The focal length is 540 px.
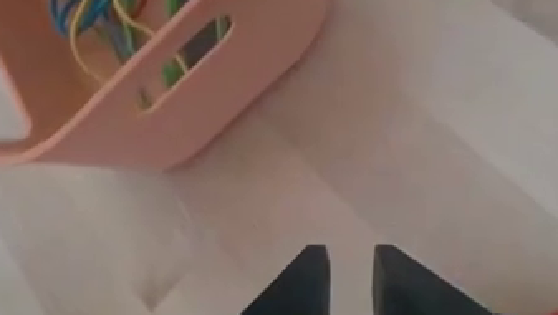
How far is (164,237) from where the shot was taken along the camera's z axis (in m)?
0.240

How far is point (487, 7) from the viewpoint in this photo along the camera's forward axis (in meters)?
0.201

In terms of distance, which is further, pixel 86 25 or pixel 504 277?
pixel 86 25

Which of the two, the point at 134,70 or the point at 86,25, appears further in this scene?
the point at 86,25

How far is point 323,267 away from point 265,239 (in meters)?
0.127

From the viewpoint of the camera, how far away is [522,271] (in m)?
0.173

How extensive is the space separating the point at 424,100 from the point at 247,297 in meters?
0.104

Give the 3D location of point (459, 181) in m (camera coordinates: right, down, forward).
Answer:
(0.065, 0.009, 0.190)

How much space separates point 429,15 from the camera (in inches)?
8.32

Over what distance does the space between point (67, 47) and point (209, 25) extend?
0.117 m

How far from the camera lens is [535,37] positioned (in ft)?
0.627

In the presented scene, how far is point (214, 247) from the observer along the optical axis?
227 mm

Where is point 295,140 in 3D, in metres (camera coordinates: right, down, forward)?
(0.007, -0.007, 0.223)

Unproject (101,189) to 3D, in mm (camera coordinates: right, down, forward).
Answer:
(-85, 16, 263)

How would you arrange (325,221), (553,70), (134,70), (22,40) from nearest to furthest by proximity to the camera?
1. (134,70)
2. (553,70)
3. (325,221)
4. (22,40)

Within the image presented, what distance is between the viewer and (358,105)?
0.705 feet

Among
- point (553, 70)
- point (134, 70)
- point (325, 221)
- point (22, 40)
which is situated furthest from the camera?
point (22, 40)

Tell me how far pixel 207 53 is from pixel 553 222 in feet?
0.437

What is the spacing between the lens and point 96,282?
0.819 feet

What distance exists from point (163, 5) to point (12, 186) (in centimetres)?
12.6

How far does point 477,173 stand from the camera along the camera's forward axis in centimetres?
18.8

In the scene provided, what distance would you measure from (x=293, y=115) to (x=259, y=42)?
0.042 meters

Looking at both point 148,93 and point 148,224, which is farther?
point 148,224
